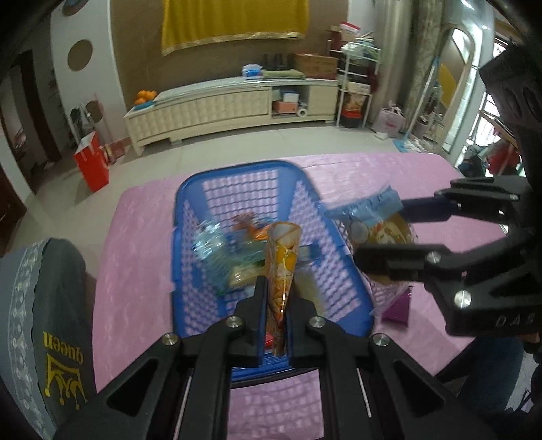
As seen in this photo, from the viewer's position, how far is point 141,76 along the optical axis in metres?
1.111

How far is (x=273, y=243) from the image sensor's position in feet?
0.346

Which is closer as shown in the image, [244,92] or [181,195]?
[181,195]

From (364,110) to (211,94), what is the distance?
132.6 cm

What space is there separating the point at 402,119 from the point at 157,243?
207.8 cm

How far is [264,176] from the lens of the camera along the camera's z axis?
0.975ft

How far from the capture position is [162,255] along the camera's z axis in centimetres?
32.9

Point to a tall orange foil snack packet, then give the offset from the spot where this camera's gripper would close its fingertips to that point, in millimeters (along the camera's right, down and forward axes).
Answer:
[282,260], offset (4, -19, -32)

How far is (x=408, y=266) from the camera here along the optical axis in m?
0.087

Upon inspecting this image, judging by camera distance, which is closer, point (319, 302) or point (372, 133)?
point (319, 302)

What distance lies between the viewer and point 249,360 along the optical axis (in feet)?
0.209

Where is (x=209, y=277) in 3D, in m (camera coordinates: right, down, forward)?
(-0.087, 0.066, 0.260)

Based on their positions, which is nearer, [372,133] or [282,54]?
[282,54]

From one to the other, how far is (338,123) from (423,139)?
3.642 ft

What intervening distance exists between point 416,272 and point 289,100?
1.686 m

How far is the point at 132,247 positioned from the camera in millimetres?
335

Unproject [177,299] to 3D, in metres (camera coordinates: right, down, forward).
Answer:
(-0.089, 0.065, 0.167)

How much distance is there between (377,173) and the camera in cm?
49.7
